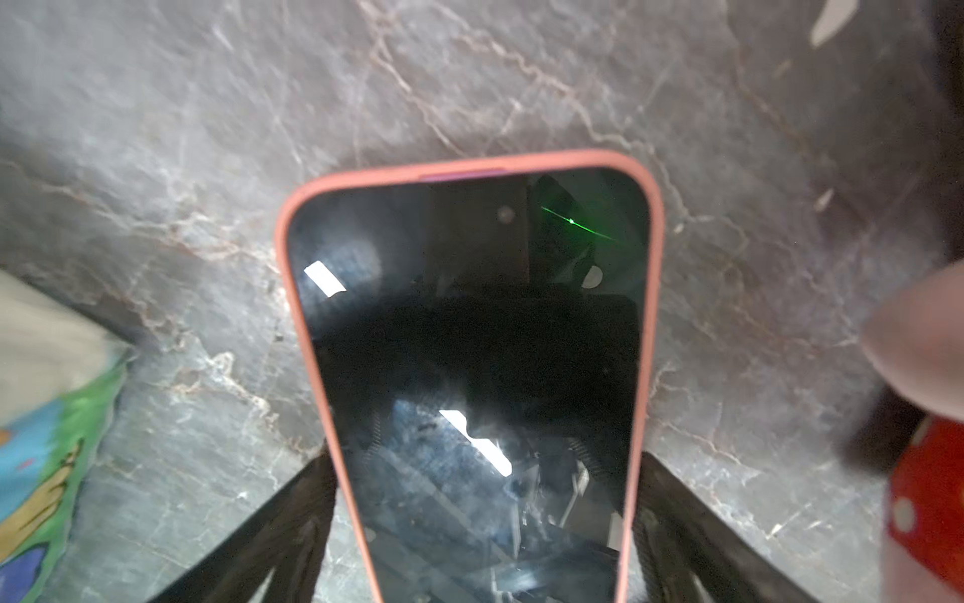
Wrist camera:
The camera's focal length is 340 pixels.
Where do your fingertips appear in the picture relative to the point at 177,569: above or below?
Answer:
Above.
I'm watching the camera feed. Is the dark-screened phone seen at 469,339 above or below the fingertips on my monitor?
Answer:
Above.
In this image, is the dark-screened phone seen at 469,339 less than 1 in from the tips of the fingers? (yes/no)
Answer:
No.
